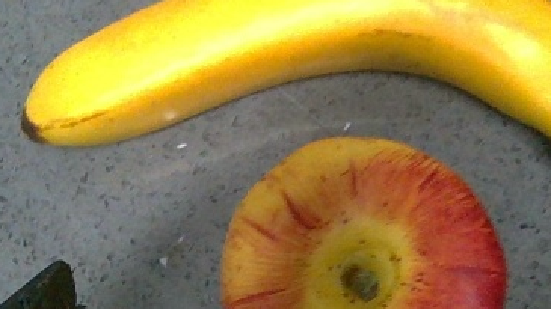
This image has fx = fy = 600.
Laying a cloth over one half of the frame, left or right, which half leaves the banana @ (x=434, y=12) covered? right
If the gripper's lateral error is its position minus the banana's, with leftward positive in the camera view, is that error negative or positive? positive
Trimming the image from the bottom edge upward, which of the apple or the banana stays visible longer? the banana
